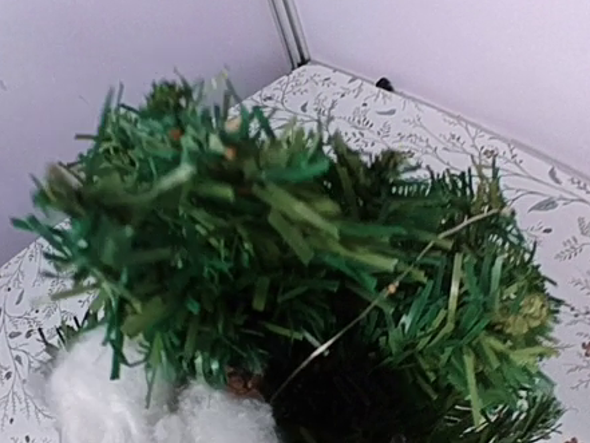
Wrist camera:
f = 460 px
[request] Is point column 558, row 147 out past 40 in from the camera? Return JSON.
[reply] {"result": false}
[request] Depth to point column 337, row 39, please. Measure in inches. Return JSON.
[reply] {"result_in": 26.1}
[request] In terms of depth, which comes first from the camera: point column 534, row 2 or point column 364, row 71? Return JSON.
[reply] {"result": "point column 534, row 2"}
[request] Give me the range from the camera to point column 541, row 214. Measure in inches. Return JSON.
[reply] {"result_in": 15.5}
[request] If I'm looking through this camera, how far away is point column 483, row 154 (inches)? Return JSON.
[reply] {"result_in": 18.5}
